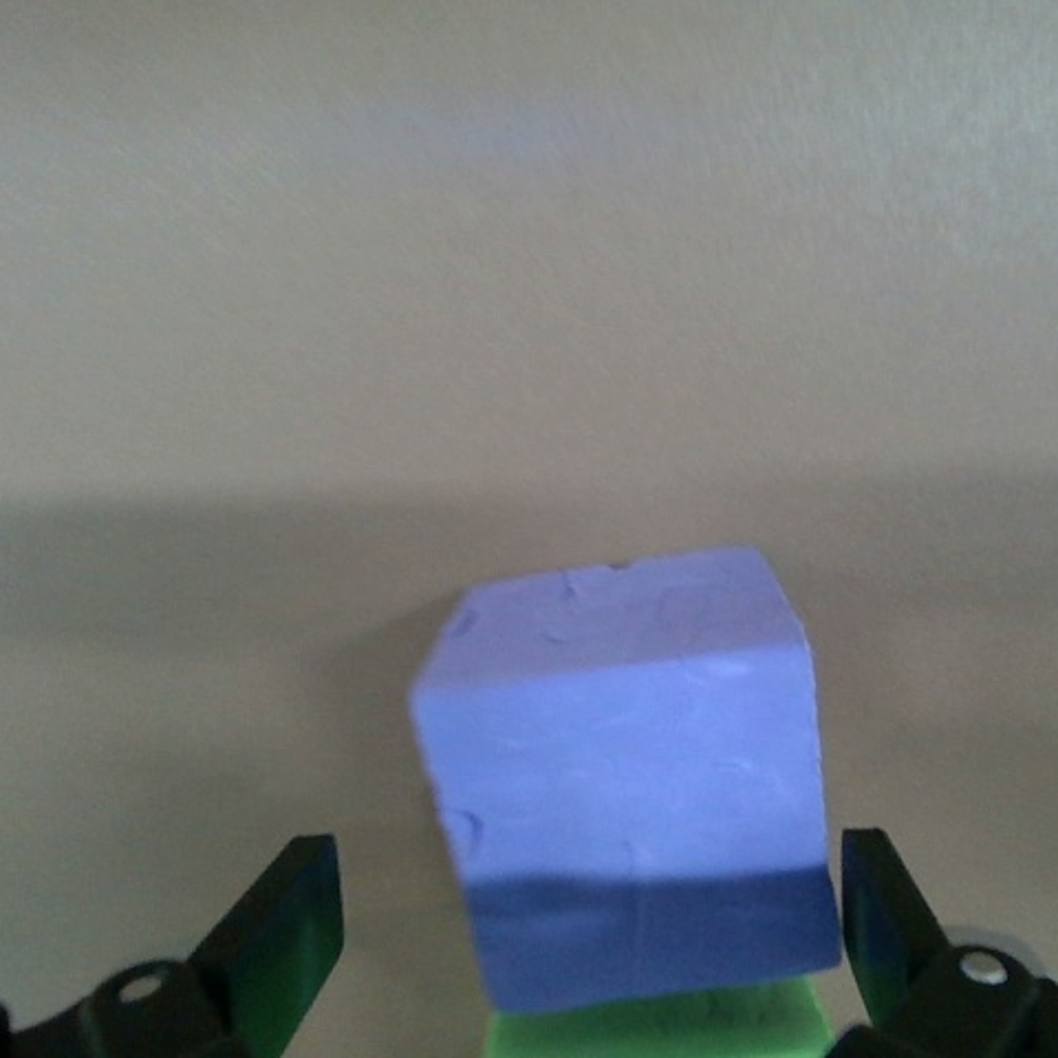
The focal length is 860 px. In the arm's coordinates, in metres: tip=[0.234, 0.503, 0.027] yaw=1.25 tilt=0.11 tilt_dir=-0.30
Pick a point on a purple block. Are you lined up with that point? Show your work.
Purple block: pixel (613, 715)
Going straight down, the gripper lands at: (594, 843)
Error right in the picture ≈ 0.004 m
Error up in the picture ≈ 0.037 m
Picture right, in the arm's axes = (cos(yaw), sin(yaw)) = (cos(1.25), sin(1.25)) = (0.315, 0.949)
Picture up, in the arm's axes = (-sin(yaw), cos(yaw)) = (-0.949, 0.315)
Move = error right × picture right + error up × picture up = 0.004 × (0.315, 0.949) + 0.037 × (-0.949, 0.315) = (-0.034, 0.015) m
Goal = tip + move = (0.234, 0.503) + (-0.034, 0.015) = (0.200, 0.518) m
Length of the move = √((-0.034)² + 0.015²) = 0.037 m
Lined up (within 0.02 m)? 0.037 ≥ 0.02, so no
